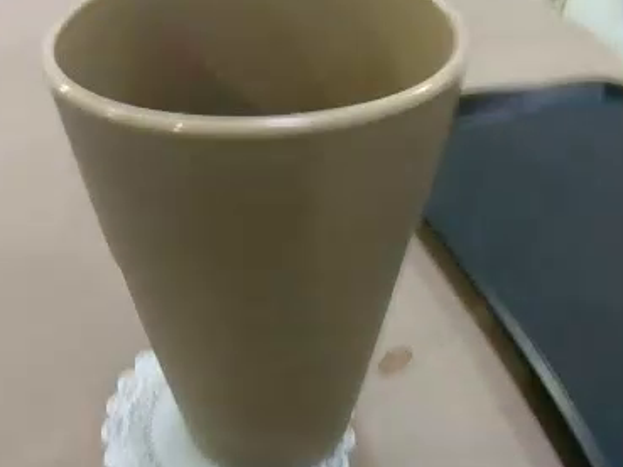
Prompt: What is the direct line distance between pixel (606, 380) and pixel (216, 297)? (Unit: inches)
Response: 7.6 inches

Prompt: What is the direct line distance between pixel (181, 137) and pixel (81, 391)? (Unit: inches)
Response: 7.0 inches

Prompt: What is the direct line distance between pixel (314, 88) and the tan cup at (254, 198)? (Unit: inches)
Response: 3.1 inches

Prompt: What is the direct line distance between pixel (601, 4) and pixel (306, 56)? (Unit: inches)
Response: 26.1 inches

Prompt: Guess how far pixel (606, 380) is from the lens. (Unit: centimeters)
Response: 23.6 centimeters

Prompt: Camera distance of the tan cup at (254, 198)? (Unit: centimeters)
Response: 9.7 centimeters

